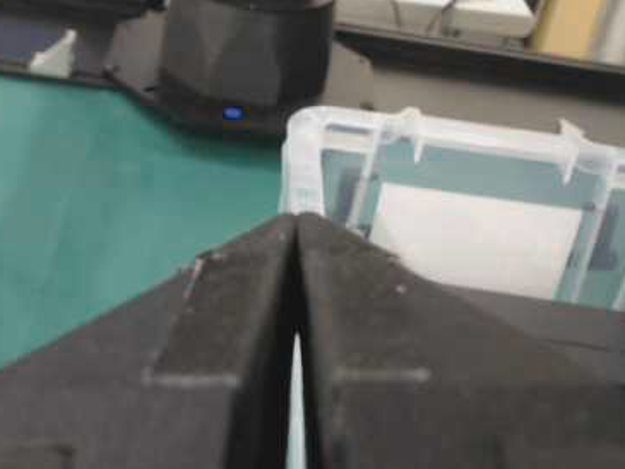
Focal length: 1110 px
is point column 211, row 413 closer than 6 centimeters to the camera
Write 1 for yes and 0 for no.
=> 0
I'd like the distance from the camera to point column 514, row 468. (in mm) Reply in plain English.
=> In camera coordinates, point column 514, row 468 has a depth of 81 millimeters.
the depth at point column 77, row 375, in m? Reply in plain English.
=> Point column 77, row 375 sits 0.096 meters from the camera.
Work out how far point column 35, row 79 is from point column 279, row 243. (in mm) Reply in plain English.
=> As the crow flies, point column 35, row 79 to point column 279, row 243 is 662 millimeters.
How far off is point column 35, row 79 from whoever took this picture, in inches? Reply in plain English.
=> Point column 35, row 79 lies at roughly 30.1 inches from the camera.
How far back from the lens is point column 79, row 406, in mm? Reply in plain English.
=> The depth of point column 79, row 406 is 89 millimeters.
